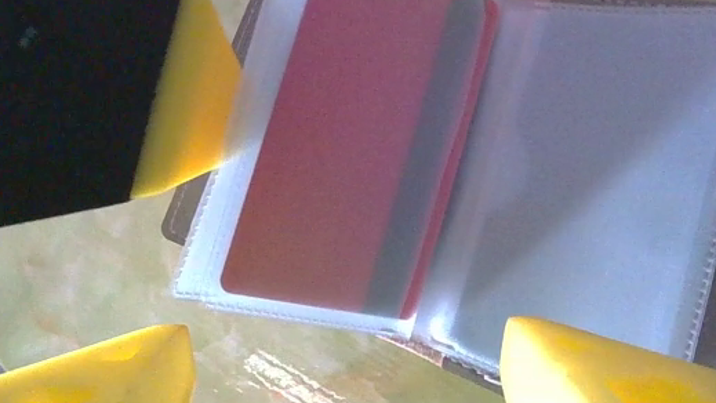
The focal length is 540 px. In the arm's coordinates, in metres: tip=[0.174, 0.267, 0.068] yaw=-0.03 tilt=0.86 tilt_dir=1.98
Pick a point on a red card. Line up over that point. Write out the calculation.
Red card: pixel (334, 137)
Going straight down, the gripper lands at: (433, 337)
Offset right in the image ≈ -0.004 m
Offset up in the image ≈ 0.040 m
Image right, in the arm's axes = (cos(yaw), sin(yaw)) = (cos(-0.03), sin(-0.03)) = (1.000, -0.030)
Image up, in the arm's axes = (-sin(yaw), cos(yaw)) = (0.030, 1.000)
Move = offset right * image right + offset up * image up = -0.004 * (1.000, -0.030) + 0.040 * (0.030, 1.000) = (-0.003, 0.040) m
Target = tip + move = (0.174, 0.267) + (-0.003, 0.040) = (0.171, 0.307) m
Distance to move = sqrt((-0.003)^2 + 0.040^2) = 0.040 m
Lined up already (within 0.02 m)? 0.040 >= 0.02, so no
